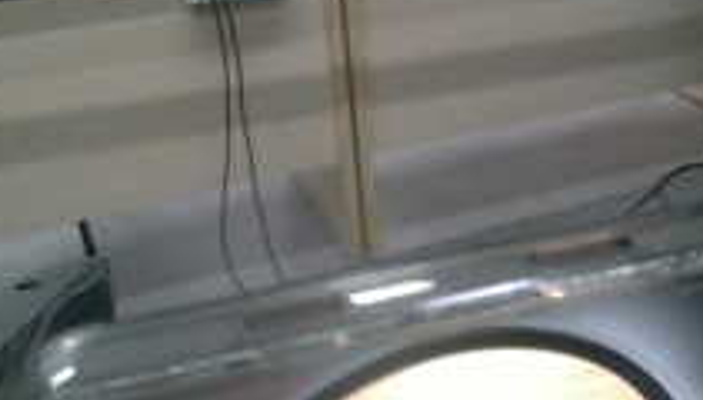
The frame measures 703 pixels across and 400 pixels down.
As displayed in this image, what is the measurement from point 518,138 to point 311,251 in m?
0.734

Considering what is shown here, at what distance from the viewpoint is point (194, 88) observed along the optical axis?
1.300 metres

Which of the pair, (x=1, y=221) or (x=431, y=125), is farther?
(x=431, y=125)

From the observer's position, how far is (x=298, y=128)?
1.401m

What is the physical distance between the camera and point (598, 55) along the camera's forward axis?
61.82 inches

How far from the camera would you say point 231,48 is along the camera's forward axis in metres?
1.294

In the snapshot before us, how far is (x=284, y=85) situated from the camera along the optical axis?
4.449ft

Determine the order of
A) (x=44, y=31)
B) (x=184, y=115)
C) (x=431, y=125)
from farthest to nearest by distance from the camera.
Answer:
(x=431, y=125)
(x=184, y=115)
(x=44, y=31)

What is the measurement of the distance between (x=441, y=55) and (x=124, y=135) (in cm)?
62.7

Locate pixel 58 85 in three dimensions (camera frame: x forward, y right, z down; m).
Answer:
(1.223, -0.488, -0.191)

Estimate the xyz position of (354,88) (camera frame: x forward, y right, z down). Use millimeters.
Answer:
(1415, 7, -214)

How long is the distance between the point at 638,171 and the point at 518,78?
51.8 centimetres

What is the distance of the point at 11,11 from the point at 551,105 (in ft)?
3.501

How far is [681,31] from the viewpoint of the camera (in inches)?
63.44

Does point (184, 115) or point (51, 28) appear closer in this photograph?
point (51, 28)

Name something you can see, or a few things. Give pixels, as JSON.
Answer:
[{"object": "clear soft phone case", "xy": [458, 345]}]

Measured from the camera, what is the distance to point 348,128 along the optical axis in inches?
56.57

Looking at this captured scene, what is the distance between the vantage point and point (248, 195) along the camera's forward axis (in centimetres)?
164.7
